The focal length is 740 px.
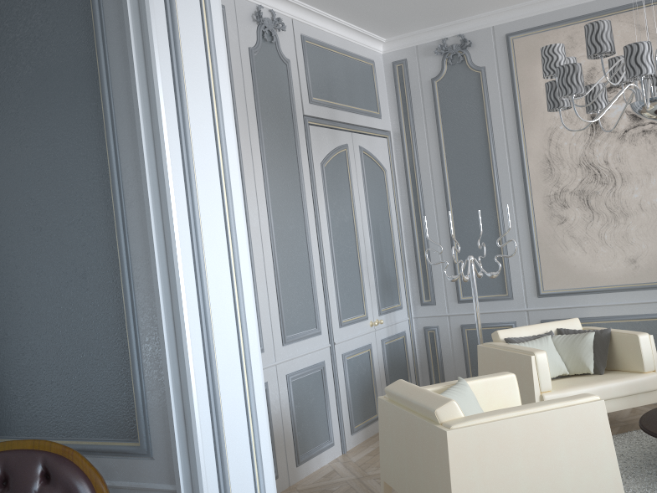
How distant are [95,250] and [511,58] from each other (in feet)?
12.5

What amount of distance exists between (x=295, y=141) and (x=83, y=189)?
7.99 feet

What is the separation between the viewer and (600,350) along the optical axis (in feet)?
14.3

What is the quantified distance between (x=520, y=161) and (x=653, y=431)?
2.27 meters

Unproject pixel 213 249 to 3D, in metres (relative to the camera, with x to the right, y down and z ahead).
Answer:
(-0.32, 0.01, 2.06)

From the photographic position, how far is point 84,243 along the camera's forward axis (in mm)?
2074

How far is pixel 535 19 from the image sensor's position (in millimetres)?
4987

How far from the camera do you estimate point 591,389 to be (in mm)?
4005

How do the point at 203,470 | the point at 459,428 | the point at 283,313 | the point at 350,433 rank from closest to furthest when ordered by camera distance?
the point at 203,470, the point at 459,428, the point at 283,313, the point at 350,433

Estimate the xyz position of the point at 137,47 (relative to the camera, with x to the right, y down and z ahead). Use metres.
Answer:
(-0.50, -0.52, 1.95)

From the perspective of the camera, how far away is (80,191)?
81.6 inches

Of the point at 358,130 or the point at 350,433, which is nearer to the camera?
the point at 350,433

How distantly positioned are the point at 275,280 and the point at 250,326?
1920 mm

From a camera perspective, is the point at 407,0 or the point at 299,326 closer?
the point at 299,326

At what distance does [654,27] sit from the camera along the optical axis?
461cm

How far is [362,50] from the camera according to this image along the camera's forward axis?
17.4ft

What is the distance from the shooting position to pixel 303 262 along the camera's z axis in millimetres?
4349

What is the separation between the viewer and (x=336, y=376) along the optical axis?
178 inches

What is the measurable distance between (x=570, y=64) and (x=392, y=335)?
2563mm

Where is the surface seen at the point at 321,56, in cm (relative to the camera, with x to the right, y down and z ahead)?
(-4, -123, 479)

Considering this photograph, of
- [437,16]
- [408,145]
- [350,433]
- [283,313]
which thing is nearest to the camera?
[283,313]

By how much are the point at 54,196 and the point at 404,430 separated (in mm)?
1697

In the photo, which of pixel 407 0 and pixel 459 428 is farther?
pixel 407 0
